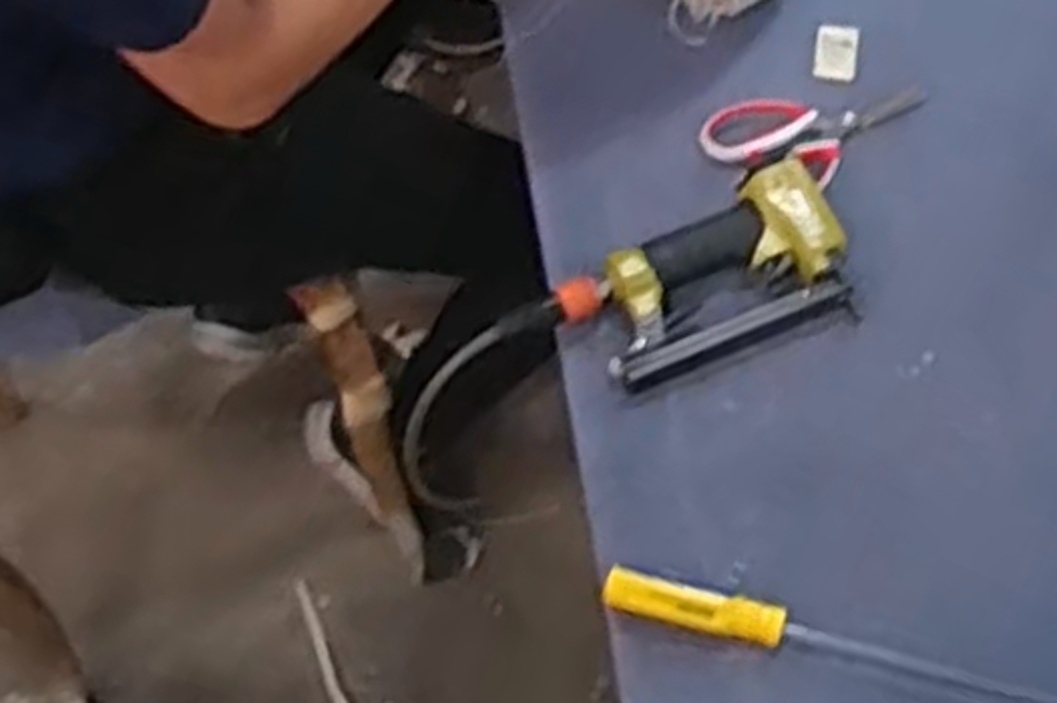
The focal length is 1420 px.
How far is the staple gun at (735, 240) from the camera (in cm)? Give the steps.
Endpoints: (555, 317), (823, 184)
Real size: about 21.9 cm
Size in pixels = sqrt((823 - 555)^2 + (317 - 184)^2) = 299 px
Depth = focal length * real size / size in pixels = 1420 * 21.9 / 299 = 104.0 cm
